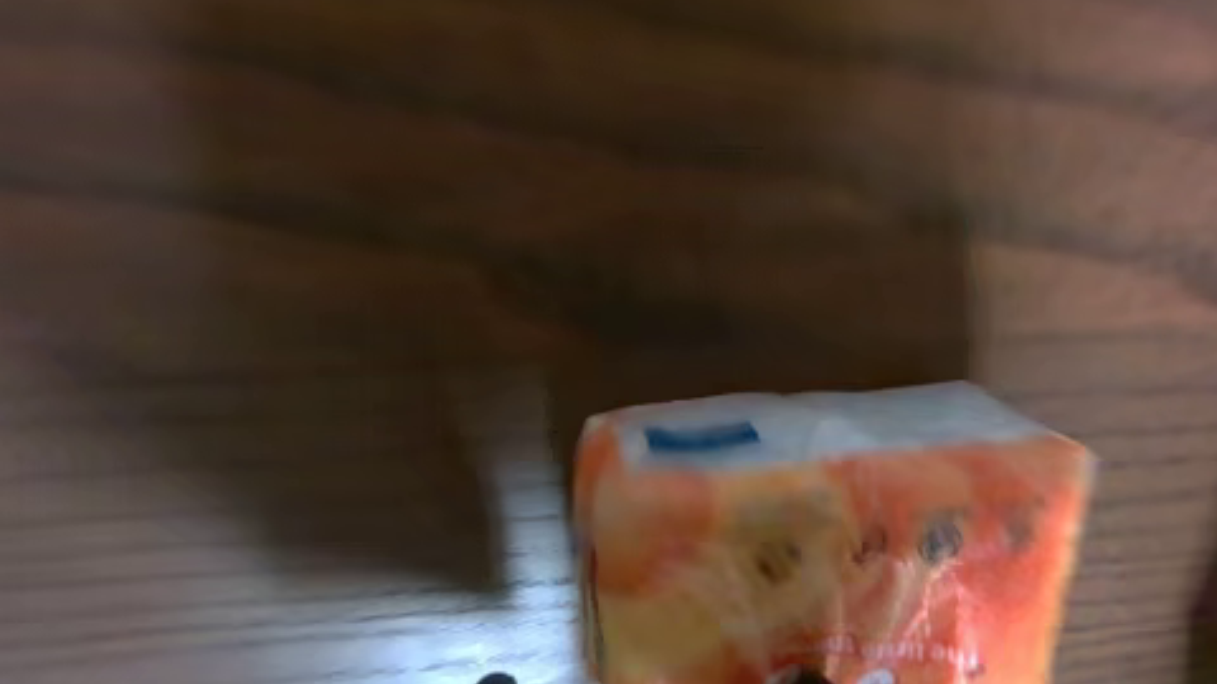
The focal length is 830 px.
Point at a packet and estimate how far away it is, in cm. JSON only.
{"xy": [827, 533], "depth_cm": 8.0}
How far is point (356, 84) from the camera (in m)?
0.085
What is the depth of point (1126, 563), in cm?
12.6
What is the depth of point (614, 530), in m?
0.079
